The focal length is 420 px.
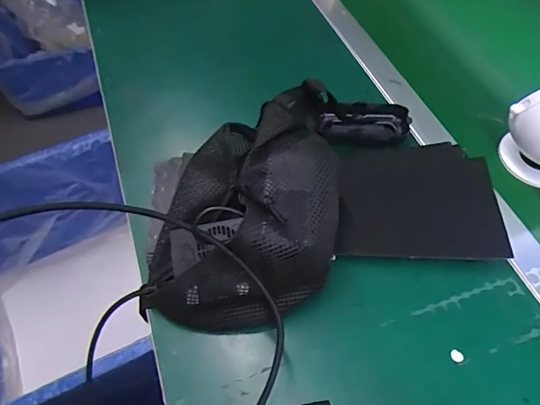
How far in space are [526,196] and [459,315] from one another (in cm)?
102.2

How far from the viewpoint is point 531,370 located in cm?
36.0

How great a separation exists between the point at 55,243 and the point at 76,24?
85.6cm

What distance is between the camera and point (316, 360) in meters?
0.368

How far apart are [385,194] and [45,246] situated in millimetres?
671

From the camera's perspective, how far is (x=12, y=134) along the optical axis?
4.640 feet

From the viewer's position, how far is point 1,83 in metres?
1.357

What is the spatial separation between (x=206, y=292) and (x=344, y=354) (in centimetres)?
13.5

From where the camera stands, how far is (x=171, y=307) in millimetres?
381

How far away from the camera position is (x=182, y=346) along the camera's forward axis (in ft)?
1.243

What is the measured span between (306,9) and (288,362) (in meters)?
0.900

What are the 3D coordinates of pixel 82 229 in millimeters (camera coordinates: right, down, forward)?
(-365, 52, 815)

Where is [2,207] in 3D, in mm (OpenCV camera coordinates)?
(-469, 9, 733)

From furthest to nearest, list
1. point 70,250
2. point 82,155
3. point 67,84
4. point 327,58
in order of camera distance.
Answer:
point 67,84 → point 327,58 → point 70,250 → point 82,155

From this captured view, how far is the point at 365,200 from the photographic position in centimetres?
50.9

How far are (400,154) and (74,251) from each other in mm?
745

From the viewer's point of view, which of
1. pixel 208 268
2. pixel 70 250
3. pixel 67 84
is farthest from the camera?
pixel 67 84

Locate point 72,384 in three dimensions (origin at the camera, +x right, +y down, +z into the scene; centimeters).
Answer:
(-24.3, 22.4, 51.5)

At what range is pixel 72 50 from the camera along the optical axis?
1342 mm

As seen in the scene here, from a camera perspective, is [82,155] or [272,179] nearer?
[272,179]

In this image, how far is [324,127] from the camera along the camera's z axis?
0.502 meters

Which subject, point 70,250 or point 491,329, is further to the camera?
point 70,250

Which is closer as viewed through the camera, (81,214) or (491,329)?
(491,329)
